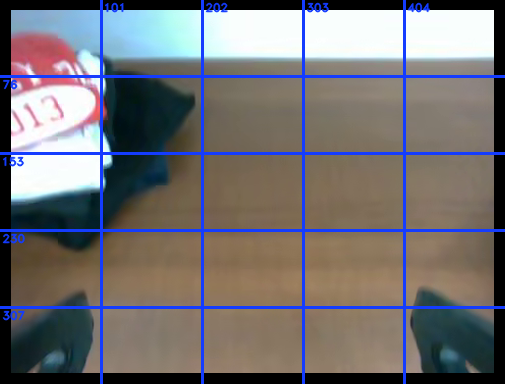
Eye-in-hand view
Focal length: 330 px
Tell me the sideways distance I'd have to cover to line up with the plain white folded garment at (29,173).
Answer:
left by 24.0 centimeters
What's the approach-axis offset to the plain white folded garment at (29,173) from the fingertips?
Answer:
approx. 25.1 centimeters
